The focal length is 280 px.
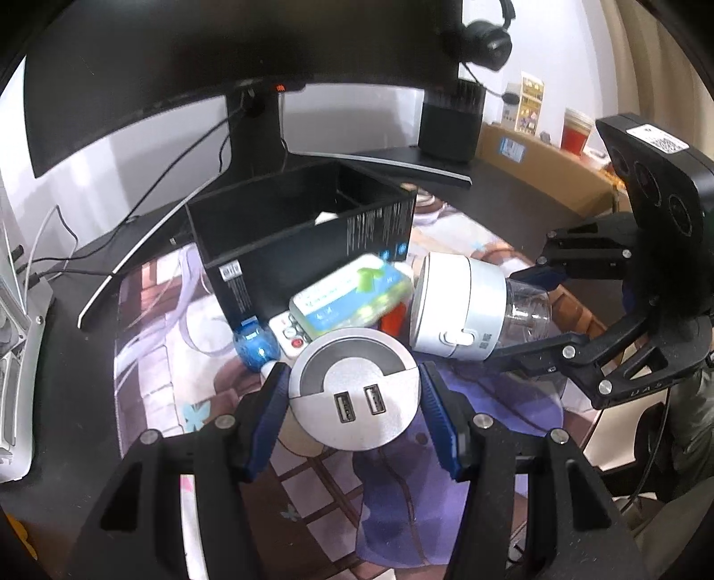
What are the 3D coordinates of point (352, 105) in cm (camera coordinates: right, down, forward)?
(-0.4, -49.9, 58.9)

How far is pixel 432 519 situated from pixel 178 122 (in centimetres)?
69.8

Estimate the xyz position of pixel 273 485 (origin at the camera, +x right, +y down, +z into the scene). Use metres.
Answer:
(-0.046, 0.107, 0.124)

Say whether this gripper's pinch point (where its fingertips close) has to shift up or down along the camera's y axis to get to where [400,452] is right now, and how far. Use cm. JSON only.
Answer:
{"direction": "down", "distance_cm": 5.7}

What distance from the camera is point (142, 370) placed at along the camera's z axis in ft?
0.55

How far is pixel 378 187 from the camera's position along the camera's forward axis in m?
0.25

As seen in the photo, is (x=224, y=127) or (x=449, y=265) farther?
(x=224, y=127)

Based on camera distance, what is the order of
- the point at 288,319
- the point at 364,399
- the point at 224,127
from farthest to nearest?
the point at 224,127
the point at 288,319
the point at 364,399

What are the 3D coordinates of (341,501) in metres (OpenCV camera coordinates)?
(-0.007, 0.113, 0.120)

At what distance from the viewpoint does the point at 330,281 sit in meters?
0.20

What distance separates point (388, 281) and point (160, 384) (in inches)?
7.39

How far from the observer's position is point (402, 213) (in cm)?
21.9

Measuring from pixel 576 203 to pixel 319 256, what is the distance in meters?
0.57

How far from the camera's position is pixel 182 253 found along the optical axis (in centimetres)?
27.2

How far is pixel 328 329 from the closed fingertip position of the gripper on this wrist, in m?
0.04

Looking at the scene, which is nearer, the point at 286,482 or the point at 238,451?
the point at 238,451

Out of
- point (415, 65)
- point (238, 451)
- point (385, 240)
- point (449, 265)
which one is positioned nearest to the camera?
point (238, 451)

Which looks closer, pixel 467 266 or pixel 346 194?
pixel 467 266

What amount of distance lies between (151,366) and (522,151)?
743mm

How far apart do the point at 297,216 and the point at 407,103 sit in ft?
2.12

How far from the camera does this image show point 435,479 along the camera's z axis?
12.8 centimetres

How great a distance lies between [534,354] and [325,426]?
108 mm

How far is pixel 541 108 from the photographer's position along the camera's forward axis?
433mm

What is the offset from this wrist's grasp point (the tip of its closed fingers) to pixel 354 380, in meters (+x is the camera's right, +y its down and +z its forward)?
(0.000, 0.001, -0.017)

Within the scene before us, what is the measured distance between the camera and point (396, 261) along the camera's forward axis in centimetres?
25.8

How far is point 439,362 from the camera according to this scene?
186mm

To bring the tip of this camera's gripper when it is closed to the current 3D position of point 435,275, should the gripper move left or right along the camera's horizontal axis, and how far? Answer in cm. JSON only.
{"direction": "right", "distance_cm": 3.9}
